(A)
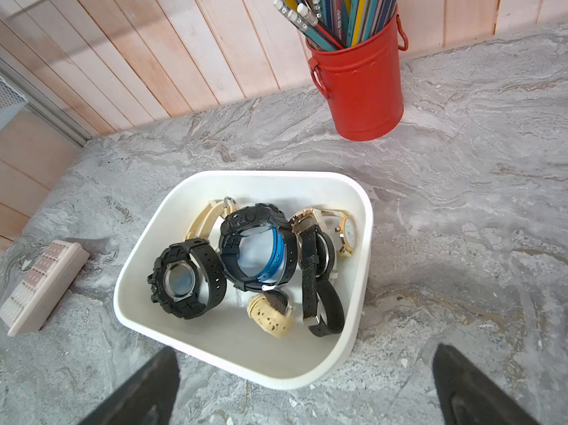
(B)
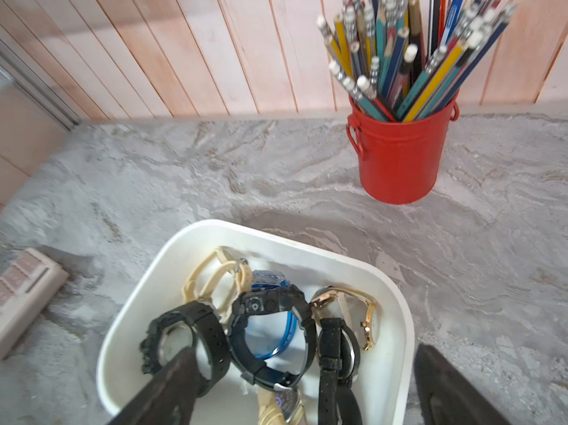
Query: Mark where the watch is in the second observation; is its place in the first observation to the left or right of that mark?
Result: left
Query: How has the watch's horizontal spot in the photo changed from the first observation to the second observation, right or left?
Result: right
